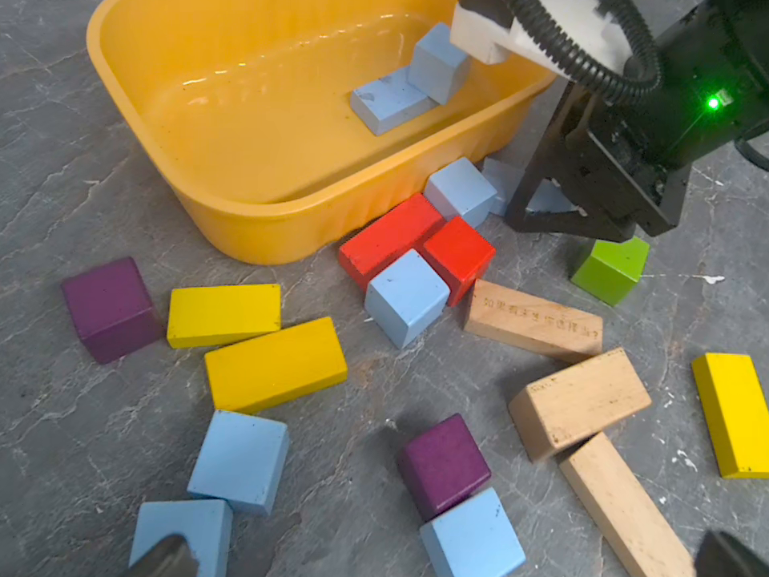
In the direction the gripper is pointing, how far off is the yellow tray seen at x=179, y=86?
27.0 cm

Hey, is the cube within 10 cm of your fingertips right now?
no

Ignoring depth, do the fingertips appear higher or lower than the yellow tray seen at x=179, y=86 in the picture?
lower

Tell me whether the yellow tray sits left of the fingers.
yes

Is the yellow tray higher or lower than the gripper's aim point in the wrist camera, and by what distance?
up 1.7 cm

